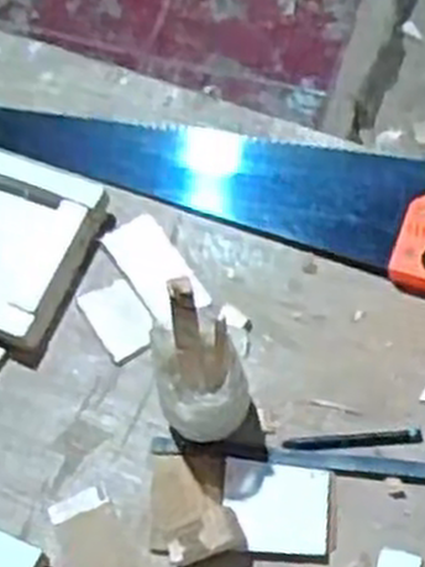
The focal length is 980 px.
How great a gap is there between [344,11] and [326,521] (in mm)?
1063

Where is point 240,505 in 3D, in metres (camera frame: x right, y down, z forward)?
(0.020, 0.157, 0.683)

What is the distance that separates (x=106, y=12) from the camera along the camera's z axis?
1597 mm

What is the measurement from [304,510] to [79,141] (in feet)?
1.19

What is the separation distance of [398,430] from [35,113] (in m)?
0.41

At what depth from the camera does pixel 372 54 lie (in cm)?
156.5

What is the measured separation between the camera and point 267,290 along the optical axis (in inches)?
30.27

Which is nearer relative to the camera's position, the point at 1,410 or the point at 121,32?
the point at 1,410

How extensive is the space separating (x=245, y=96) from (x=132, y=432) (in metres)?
0.88

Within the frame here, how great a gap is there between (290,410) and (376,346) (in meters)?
0.08

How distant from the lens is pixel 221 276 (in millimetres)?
774

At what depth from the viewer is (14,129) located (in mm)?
843

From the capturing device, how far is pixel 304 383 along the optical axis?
2.399ft

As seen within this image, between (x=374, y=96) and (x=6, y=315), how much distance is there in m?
0.98

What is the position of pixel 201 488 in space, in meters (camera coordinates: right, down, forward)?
(-0.008, 0.147, 0.691)

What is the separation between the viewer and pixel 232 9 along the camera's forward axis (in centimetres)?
157.5

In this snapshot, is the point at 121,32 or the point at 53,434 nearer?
the point at 53,434

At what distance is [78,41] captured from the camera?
1.58 meters

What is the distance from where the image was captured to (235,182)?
2.622 ft

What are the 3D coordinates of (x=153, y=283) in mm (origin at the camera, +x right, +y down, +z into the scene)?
(-45, 1, 766)
